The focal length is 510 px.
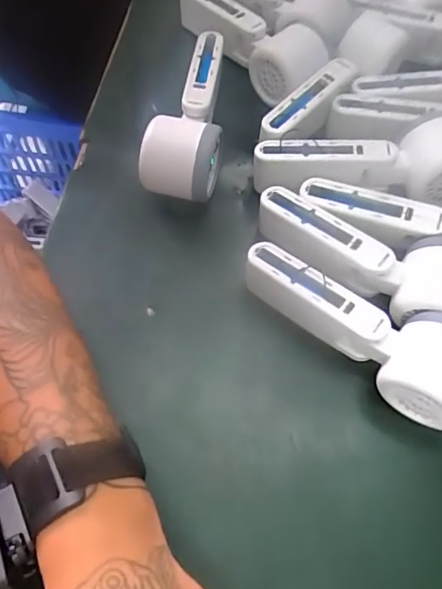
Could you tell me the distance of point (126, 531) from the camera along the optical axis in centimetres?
23.8

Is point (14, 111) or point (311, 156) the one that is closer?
point (311, 156)

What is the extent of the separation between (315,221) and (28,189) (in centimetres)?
77.5

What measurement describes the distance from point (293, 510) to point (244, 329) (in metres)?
0.120

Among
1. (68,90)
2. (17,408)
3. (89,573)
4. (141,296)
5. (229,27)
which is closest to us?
(89,573)

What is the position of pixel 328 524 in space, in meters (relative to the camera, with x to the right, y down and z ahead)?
(0.065, 0.139, 0.318)

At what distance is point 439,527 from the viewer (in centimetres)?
32.1

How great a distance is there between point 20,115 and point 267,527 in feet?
2.619

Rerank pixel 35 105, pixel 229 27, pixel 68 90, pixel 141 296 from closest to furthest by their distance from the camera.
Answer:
pixel 141 296, pixel 229 27, pixel 68 90, pixel 35 105

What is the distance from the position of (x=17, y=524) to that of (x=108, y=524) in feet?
0.169

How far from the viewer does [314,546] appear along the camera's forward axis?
0.313 metres

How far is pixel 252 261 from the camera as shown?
14.05 inches

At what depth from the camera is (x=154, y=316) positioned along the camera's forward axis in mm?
372

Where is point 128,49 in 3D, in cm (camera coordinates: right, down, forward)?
(-10.9, -28.7, 58.9)

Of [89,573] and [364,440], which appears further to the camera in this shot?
[364,440]

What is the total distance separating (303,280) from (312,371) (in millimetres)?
63

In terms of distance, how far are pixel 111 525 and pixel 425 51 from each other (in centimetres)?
44.4

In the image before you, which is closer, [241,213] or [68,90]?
[241,213]

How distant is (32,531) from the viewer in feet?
0.764

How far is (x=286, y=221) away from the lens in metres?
0.372

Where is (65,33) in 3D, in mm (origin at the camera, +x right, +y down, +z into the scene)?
(-187, -314, 599)

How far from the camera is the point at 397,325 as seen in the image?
1.140ft

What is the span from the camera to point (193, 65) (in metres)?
0.409
